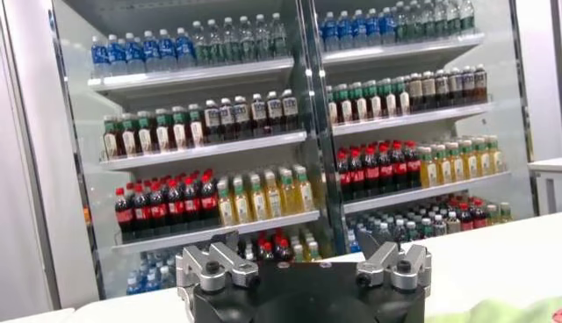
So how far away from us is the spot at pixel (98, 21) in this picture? It's roughly 1.28 meters from the lens.
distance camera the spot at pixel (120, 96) The depth is 1.36 meters.
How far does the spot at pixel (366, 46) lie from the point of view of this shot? The camera is 1.41 meters from the spot at pixel (366, 46).
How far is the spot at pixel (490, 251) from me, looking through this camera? Depth: 0.53 meters.
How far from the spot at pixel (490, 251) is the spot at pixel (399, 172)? approx 0.87 meters
